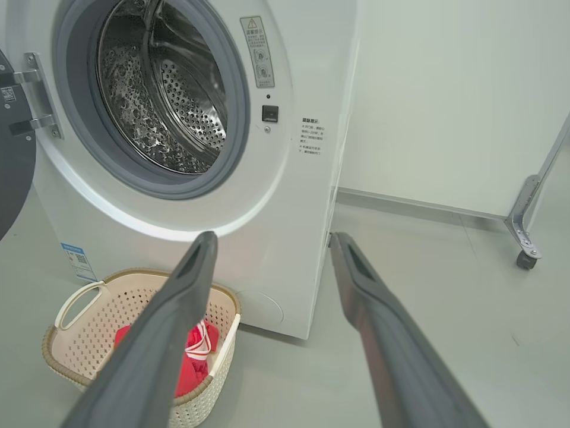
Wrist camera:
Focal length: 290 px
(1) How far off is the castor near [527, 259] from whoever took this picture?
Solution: 84.6 cm
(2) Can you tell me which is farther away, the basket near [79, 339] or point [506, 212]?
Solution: Point [506, 212]
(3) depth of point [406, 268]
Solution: 82.4 cm
